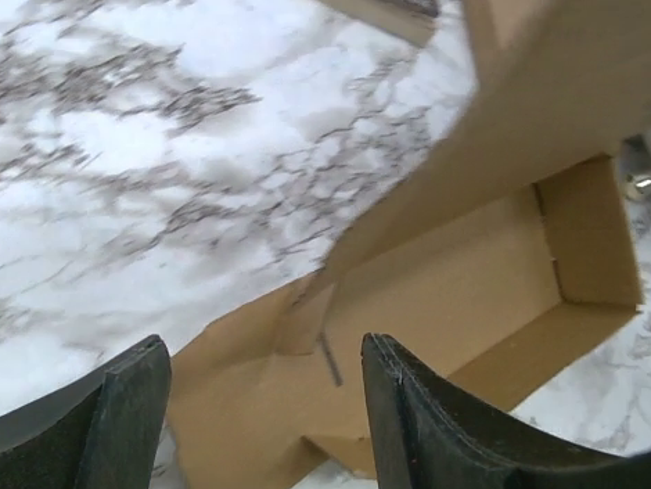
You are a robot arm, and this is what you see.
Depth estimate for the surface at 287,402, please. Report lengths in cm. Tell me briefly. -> The estimated depth of the surface at 287,402 from the camera is 25cm.
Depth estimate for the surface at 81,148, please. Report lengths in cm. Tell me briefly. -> The estimated depth of the surface at 81,148 from the camera is 28cm.
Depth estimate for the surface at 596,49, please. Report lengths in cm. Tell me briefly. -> The estimated depth of the surface at 596,49 from the camera is 14cm.
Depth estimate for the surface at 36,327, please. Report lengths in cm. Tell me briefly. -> The estimated depth of the surface at 36,327 from the camera is 23cm.
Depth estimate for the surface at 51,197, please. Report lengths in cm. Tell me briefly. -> The estimated depth of the surface at 51,197 from the camera is 26cm.
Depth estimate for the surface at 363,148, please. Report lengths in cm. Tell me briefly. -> The estimated depth of the surface at 363,148 from the camera is 38cm.
